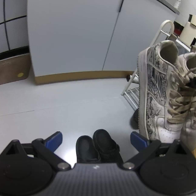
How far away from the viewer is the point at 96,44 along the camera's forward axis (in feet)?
2.09

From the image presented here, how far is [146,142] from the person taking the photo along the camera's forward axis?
100 mm

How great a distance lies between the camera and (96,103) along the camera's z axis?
741mm

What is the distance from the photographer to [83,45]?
2.016 feet

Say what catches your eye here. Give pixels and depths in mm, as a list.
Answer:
- brown doormat (5, 73): 740 mm
- grey tiled floor (70, 108): 673 mm

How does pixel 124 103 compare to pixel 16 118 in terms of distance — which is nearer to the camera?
pixel 16 118

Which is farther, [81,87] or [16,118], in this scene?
[81,87]

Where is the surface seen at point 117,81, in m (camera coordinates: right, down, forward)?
(0.167, -0.142, 0.938)

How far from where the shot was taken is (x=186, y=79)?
0.549ft

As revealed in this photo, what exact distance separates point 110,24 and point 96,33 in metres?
0.10

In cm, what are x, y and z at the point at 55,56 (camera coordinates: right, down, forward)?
(-25.6, -25.4, 61.1)

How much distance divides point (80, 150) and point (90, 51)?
22.74 inches

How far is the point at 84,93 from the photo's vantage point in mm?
780

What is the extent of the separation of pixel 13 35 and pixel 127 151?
137.1 centimetres

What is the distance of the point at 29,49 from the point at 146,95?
0.63 metres

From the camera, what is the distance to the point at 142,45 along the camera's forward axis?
726mm

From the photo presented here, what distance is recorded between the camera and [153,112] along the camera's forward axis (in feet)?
0.69
